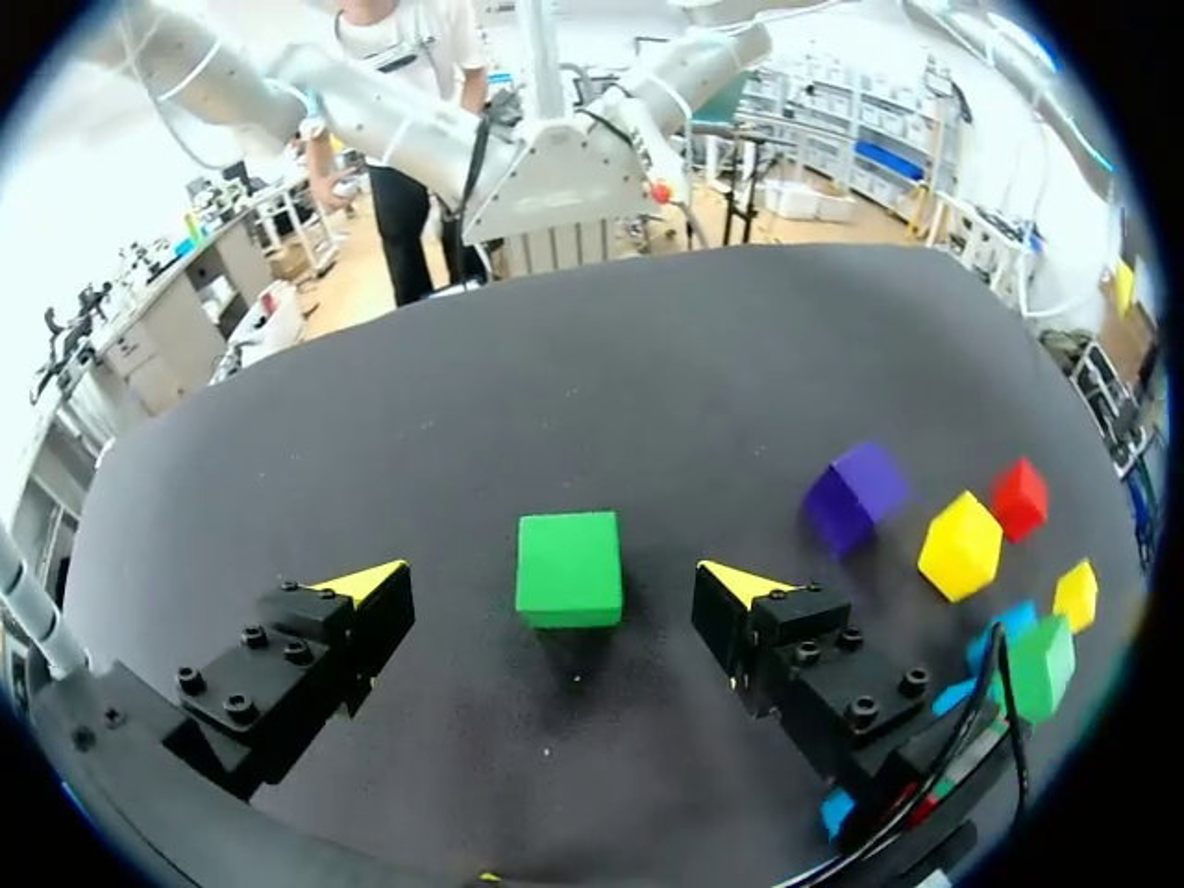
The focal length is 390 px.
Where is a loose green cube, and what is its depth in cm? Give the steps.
Pixel: (570, 567)
Edges: (515, 572), (621, 569)
Apparent size = sqrt((621 - 515)^2 + (572 - 569)^2) = 106 px
Real size ≈ 3.0 cm
Distance = focal length * real size / apparent size = 390 * 3.0 / 106 = 11.0 cm
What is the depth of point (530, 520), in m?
0.12
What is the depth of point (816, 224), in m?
2.18
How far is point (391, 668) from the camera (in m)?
0.11
